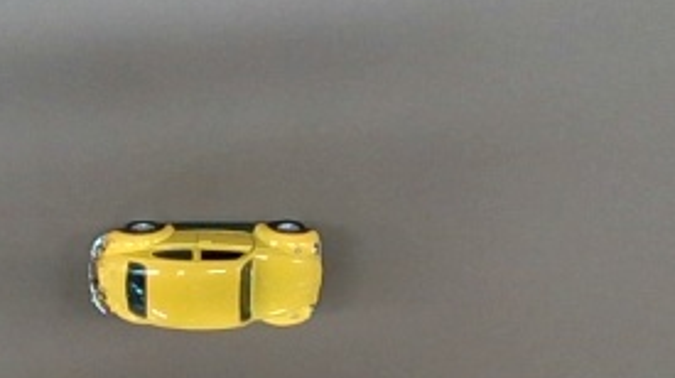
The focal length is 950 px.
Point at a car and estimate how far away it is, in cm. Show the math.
Pixel: (204, 273)
Edge pixels: (89, 276), (322, 276)
Apparent span = 322 − 89 = 233 px
Physical span ≈ 10.8 cm
Distance from the camera = focal length × physical span / apparent span = 950 × 10.8 / 233 = 44.0 cm
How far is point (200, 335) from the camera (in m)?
0.474
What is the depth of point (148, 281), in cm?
42.5
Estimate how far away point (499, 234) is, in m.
0.463
